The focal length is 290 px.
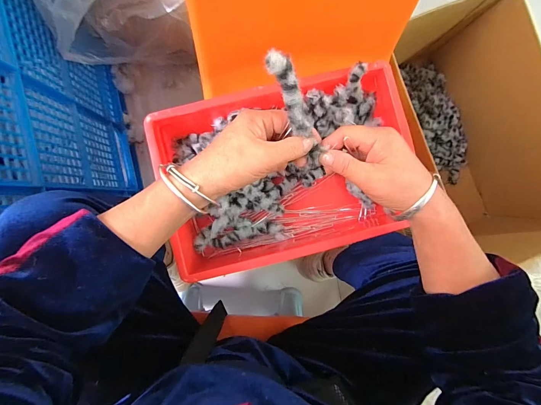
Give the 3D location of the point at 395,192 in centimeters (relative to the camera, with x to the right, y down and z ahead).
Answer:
(12.4, -1.0, 28.5)

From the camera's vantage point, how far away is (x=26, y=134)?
1.423 feet

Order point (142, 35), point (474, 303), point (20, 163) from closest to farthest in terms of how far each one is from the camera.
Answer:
point (474, 303) → point (20, 163) → point (142, 35)

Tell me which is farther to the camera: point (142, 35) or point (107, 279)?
point (142, 35)

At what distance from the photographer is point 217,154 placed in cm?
27.2

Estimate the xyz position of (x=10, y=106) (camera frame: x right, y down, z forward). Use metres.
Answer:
(-0.375, -0.139, 0.417)

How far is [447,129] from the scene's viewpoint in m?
0.787

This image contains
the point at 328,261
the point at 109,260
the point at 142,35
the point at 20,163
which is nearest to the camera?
the point at 109,260

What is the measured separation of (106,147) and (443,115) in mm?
869

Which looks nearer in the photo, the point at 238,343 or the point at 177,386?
the point at 177,386

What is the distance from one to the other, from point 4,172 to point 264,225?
0.364 meters

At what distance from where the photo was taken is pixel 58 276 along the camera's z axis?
0.813 feet

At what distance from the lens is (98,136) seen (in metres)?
0.656

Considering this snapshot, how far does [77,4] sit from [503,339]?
719 millimetres

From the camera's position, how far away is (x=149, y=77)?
2.604 feet

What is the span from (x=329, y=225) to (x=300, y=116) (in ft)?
0.851

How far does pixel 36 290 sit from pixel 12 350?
4.7 cm

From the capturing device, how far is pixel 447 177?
832mm

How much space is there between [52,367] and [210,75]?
0.409 metres

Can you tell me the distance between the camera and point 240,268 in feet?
1.351

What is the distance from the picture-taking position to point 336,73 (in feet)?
1.359

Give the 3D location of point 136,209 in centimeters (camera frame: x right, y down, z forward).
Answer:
(-12.5, 0.7, 26.8)

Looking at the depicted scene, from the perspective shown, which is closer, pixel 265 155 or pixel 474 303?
pixel 265 155
